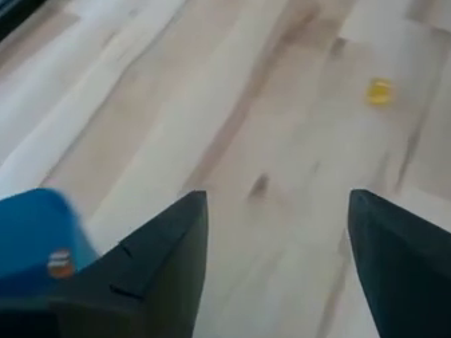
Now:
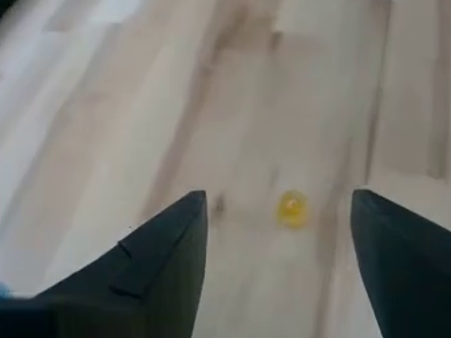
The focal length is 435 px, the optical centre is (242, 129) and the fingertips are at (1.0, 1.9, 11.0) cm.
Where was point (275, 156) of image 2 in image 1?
[318, 153]
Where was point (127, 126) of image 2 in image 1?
[189, 95]
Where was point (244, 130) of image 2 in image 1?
[294, 123]
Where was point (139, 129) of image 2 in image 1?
[199, 100]
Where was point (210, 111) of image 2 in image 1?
[267, 99]
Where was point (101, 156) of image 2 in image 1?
[160, 117]
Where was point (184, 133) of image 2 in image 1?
[239, 113]
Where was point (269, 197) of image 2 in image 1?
[307, 187]
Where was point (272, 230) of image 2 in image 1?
[304, 216]
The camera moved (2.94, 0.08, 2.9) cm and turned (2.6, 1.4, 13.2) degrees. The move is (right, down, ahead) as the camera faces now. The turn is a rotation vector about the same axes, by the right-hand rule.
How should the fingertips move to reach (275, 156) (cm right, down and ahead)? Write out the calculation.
Same point in image 1: (318, 153)
Lens distortion: small
Without the rotation = (318, 153) rotated by (-2.6, -1.4, -13.2) degrees = (313, 156)
Disparity in x = 313 - 275 = 38 px
Pixels from centre = 313 - 242 = 71 px
Depth = (focal length * move right - pixels from centre * move ahead) / disparity = (435 * 2.94 - 71 * 2.9) / 38 = (1278.9 - 205.9) / 38 = 1073 / 38 = 28.2 cm
Right of the camera = (x - centre x) * depth / focal length = (275 - 242) * 28.2 / 435 = 2.1 cm
Down from the camera = (y - centre y) * depth / focal length = (156 - 129) * 28.2 / 435 = 1.8 cm
Offset = (right, down, depth) - fingertips = (2.1, 1.8, 28.2) - (1.0, 1.9, 11.0) = (1.1, -0.1, 17.2) cm
Between the fingers? no
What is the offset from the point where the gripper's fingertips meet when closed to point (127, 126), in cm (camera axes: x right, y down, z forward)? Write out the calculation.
Same point in image 1: (189, 95)
Lens distortion: small
Without the rotation = (189, 95) rotated by (-2.6, -1.4, -13.2) degrees = (174, 129)
Disparity in x = 174 - 127 = 47 px
Pixels from centre = 174 - 242 = -68 px
Depth = (focal length * move right - pixels from centre * move ahead) / disparity = (435 * 2.94 - (-68) * 2.9) / 47 = (1278.9 - (-197.2)) / 47 = 1476.1 / 47 = 31.4 cm
Right of the camera = (x - centre x) * depth / focal length = (127 - 242) * 31.4 / 435 = -8.3 cm
Down from the camera = (y - centre y) * depth / focal length = (126 - 129) * 31.4 / 435 = -0.2 cm
Offset = (right, down, depth) - fingertips = (-8.3, -0.2, 31.4) - (1.0, 1.9, 11.0) = (-9.3, -2.1, 20.4) cm
Between the fingers? no
